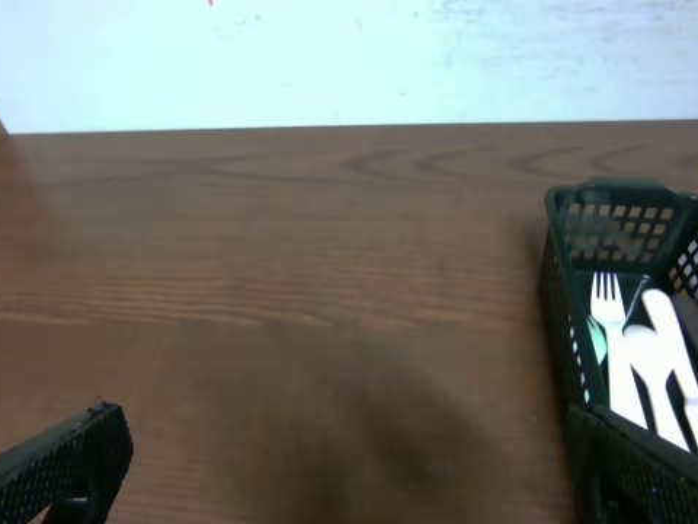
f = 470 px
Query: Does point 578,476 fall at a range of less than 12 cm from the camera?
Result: Yes.
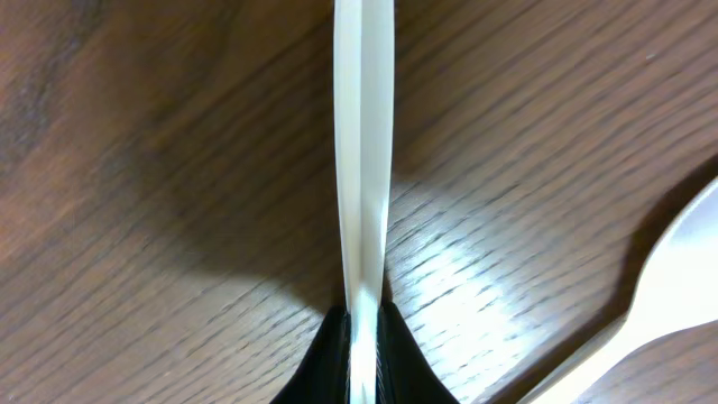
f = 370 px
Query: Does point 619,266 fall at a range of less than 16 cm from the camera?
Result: Yes.
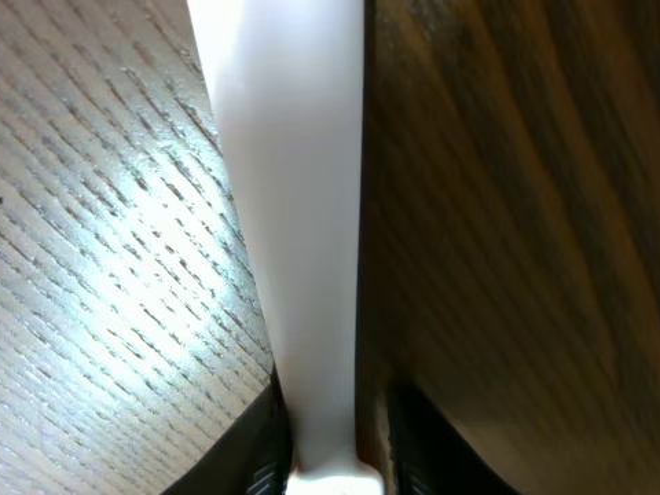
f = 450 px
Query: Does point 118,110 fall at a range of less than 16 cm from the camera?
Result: Yes.
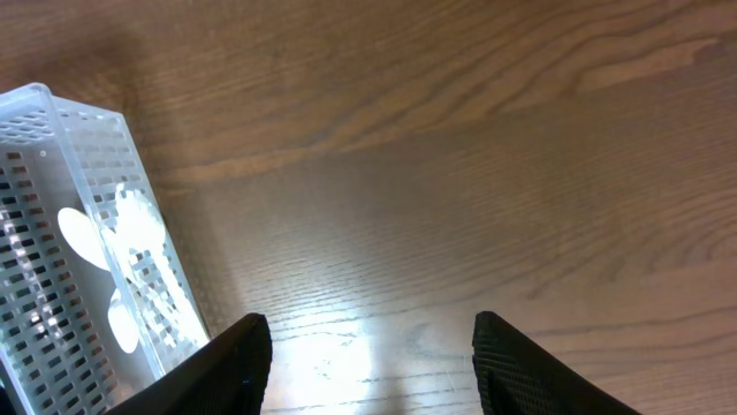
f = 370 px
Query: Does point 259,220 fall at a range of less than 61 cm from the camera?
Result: Yes.
